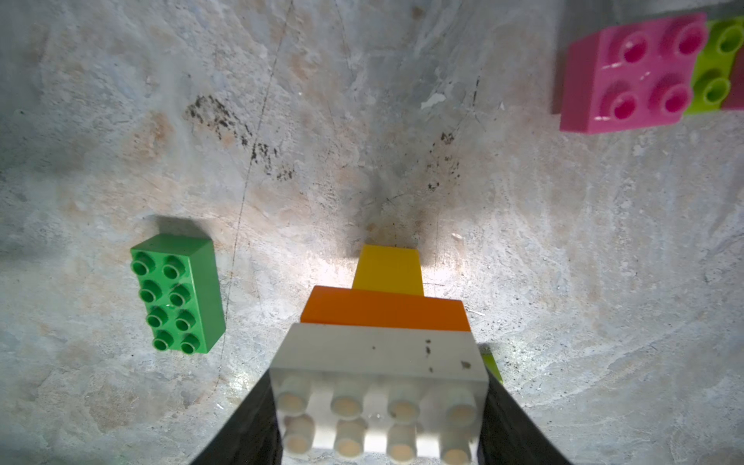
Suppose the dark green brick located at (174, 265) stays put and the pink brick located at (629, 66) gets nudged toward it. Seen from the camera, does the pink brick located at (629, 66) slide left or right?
Left
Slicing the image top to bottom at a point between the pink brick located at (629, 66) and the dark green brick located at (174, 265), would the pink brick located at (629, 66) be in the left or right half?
Right
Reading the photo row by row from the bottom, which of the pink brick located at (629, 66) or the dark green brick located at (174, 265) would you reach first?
The dark green brick
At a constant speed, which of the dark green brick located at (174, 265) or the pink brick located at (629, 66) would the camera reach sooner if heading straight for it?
The pink brick
